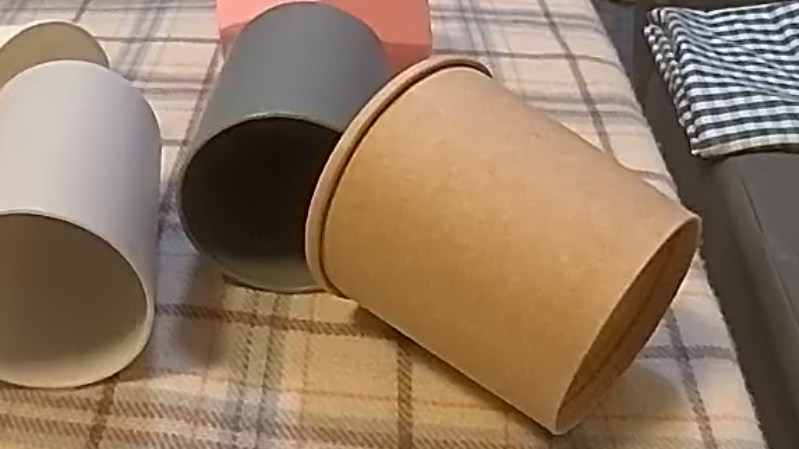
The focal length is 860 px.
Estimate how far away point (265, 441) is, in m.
0.248
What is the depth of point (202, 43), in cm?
46.1
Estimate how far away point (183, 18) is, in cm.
48.7
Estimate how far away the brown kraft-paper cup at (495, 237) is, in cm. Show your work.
Real size ≈ 7.4 cm
Edge pixels: (424, 347), (566, 128)
Size in pixels = √((566 - 424)² + (347 - 128)²) = 261 px
Distance = focal length × real size / size in pixels = 860 × 7.4 / 261 = 24.4 cm
